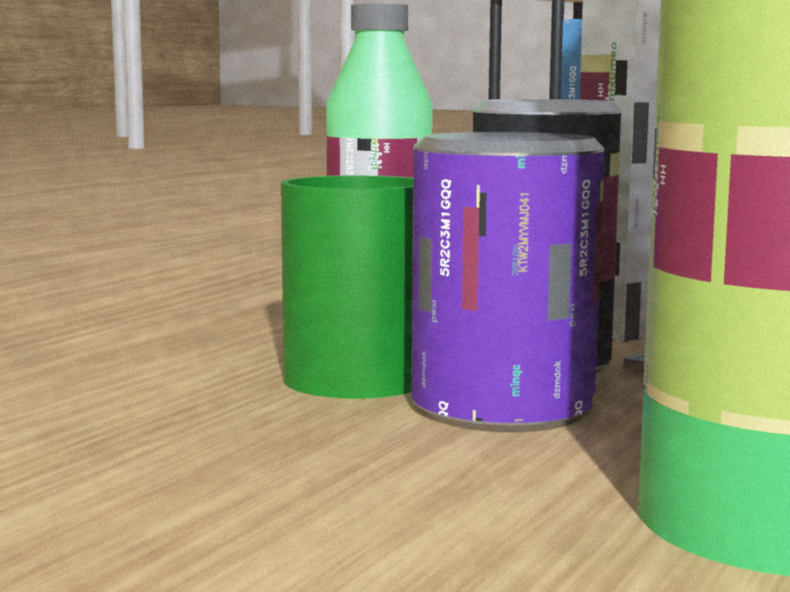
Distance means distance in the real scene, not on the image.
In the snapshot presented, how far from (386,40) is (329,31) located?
392.1 cm

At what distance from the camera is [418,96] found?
624mm

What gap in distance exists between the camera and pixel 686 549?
1.127ft

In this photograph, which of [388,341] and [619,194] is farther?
[619,194]

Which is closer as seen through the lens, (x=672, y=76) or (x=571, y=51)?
(x=672, y=76)

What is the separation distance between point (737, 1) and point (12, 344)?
1.356ft

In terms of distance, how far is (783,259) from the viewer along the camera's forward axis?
31.3 centimetres

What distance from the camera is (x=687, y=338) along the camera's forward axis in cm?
33.5

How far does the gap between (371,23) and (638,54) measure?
0.137 metres

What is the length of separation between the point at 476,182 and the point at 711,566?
16.7cm

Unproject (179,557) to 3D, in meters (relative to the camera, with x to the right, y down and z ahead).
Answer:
(-0.061, 0.074, 0.337)

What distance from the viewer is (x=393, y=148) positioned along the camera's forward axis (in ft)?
2.027

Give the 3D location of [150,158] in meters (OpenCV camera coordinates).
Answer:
(-0.378, -0.213, 1.851)

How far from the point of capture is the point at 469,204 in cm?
44.0

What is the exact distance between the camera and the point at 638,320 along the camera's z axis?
610 mm

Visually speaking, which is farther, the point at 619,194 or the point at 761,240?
the point at 619,194

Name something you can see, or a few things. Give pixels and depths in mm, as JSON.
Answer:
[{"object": "can", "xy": [506, 278], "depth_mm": 441}]

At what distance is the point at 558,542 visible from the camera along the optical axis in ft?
1.148
